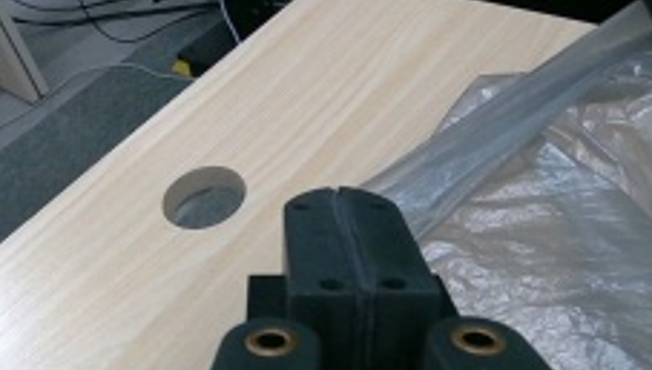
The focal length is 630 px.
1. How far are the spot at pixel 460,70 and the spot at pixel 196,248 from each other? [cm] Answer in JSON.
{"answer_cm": 20.9}
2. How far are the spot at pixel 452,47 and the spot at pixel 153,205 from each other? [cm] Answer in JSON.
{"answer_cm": 22.8}
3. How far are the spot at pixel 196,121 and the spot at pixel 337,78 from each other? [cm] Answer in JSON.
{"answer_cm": 9.9}
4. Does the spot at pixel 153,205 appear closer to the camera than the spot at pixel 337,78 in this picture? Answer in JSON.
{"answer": true}
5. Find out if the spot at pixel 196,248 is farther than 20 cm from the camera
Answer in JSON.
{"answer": true}
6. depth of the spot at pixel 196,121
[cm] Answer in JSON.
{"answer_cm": 41.4}
